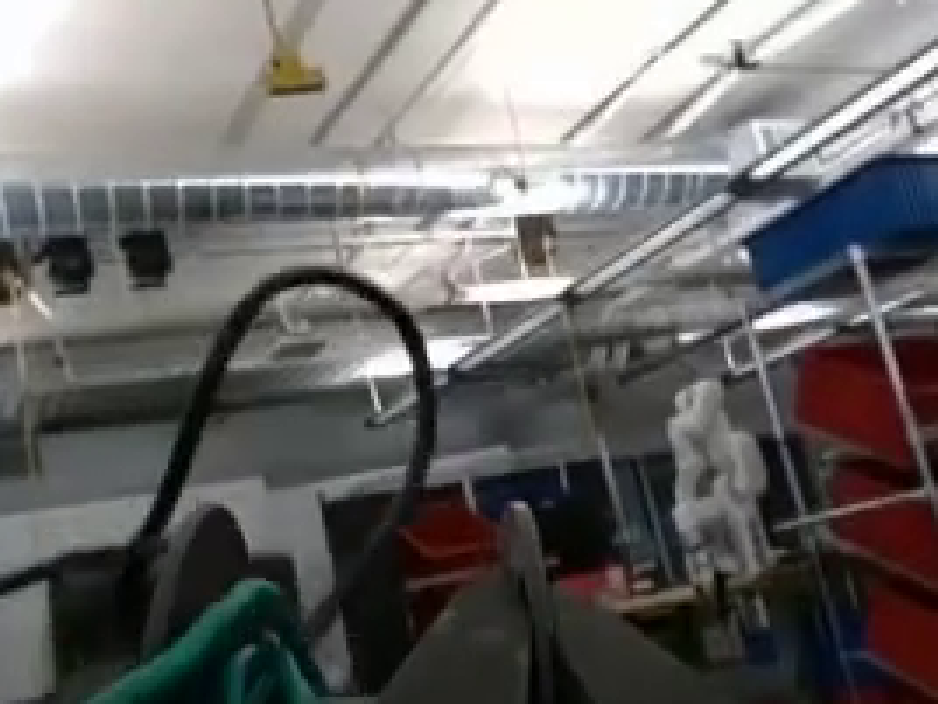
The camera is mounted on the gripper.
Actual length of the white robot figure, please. 56.0 cm
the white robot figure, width 25.3 cm
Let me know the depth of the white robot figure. 331.4 cm
